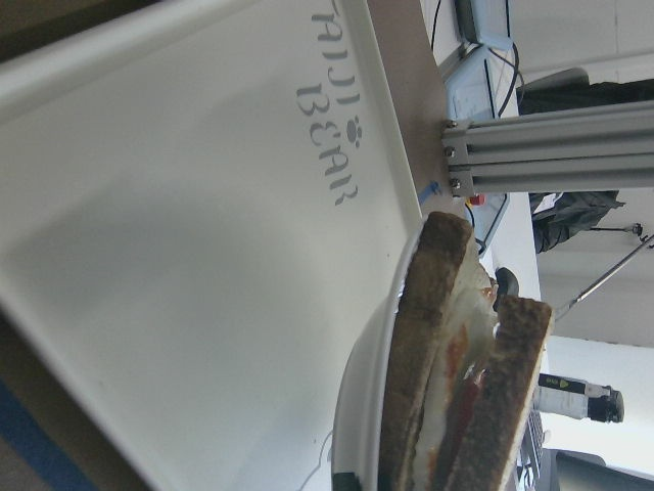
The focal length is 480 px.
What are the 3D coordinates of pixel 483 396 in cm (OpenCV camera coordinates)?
(4.8, 4.5, 14.5)

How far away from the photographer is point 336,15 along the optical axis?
0.295m

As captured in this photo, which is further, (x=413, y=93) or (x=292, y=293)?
(x=413, y=93)

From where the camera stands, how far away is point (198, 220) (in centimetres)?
21.2

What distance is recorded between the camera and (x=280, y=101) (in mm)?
254

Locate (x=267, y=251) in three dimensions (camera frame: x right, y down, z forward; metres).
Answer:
(-0.032, 0.001, 0.249)

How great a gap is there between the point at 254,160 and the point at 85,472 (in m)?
0.152

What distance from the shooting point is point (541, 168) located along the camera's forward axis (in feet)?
1.340

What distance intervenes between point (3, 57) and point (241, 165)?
0.106m

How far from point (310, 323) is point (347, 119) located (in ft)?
0.438

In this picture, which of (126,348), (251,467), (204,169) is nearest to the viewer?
(126,348)

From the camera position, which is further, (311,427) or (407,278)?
(311,427)

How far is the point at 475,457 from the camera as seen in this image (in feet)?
0.457

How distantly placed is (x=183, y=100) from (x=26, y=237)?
8.6 centimetres

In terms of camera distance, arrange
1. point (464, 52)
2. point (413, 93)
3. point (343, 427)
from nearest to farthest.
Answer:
point (343, 427), point (413, 93), point (464, 52)

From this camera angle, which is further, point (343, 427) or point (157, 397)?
point (157, 397)

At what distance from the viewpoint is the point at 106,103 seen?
6.89 inches

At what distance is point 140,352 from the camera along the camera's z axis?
188mm

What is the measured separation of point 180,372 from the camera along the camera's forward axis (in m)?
0.204

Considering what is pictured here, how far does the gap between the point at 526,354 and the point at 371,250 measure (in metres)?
0.195

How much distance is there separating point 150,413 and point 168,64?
143 mm

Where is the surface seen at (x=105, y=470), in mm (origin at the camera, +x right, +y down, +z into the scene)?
(-83, 83, 178)

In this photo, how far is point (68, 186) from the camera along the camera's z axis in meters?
0.164
